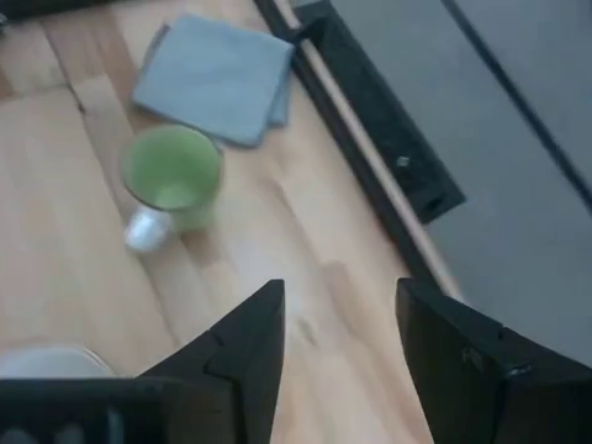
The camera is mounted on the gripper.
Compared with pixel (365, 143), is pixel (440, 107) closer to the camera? No
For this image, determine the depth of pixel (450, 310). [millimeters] About 80mm
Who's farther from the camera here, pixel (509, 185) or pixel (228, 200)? Pixel (509, 185)
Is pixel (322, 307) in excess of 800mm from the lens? No
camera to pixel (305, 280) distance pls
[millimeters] About 454mm
